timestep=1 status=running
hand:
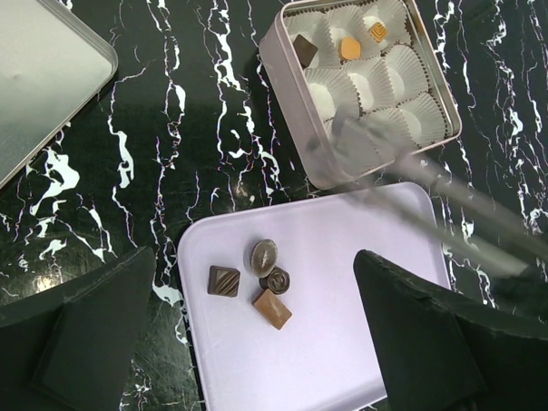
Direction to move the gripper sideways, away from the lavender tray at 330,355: left.
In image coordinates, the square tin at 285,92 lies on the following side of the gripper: right.
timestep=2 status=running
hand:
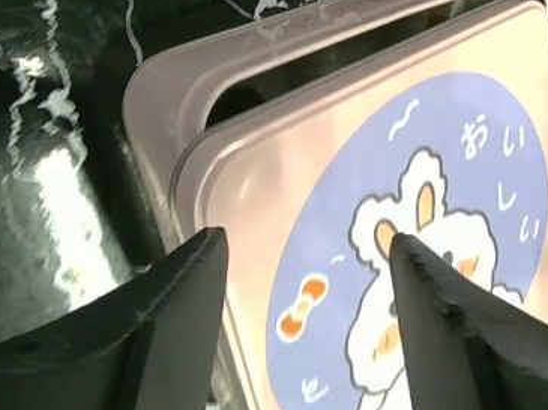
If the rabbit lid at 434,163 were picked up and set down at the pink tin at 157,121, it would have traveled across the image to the left.
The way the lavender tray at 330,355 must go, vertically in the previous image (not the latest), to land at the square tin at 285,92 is up.
